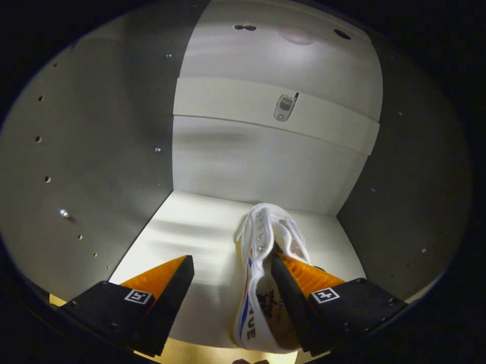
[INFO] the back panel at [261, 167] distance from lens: 0.26m
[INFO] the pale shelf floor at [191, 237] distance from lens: 0.19m
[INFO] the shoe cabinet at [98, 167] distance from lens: 0.09m
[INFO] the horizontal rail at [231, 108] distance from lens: 0.21m
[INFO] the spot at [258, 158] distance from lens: 0.25m
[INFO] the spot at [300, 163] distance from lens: 0.25m
